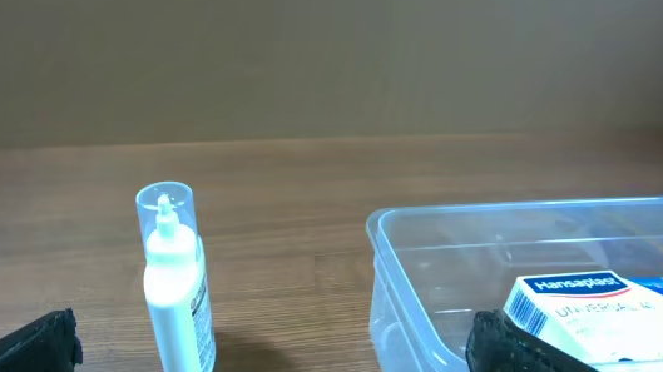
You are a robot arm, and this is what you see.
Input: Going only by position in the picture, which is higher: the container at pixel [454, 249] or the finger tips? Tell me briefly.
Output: In the picture, the container at pixel [454, 249] appears higher than the finger tips.
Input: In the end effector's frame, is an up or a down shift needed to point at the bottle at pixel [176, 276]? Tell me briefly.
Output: Move the gripper down.
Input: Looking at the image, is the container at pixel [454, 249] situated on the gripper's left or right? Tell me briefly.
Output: Right, I think.
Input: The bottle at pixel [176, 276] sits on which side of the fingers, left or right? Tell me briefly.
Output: Left, as far as I can tell.
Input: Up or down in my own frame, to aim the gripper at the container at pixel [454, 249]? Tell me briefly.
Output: Go down.
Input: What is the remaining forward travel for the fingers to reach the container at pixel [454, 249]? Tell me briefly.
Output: Roughly 6.4 inches.
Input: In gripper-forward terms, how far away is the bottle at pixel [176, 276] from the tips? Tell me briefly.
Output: 3.7 inches.
